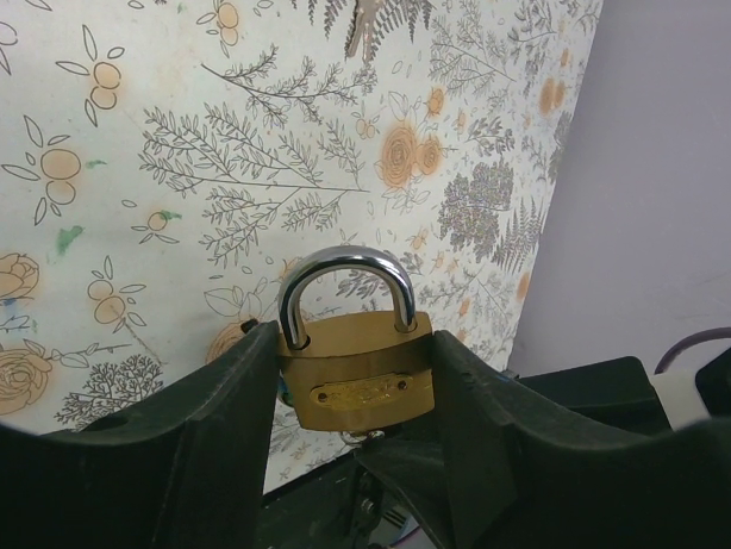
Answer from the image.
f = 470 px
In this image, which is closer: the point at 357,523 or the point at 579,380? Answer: point at 579,380
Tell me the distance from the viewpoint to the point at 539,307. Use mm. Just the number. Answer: 665
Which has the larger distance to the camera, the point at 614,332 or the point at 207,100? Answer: point at 614,332
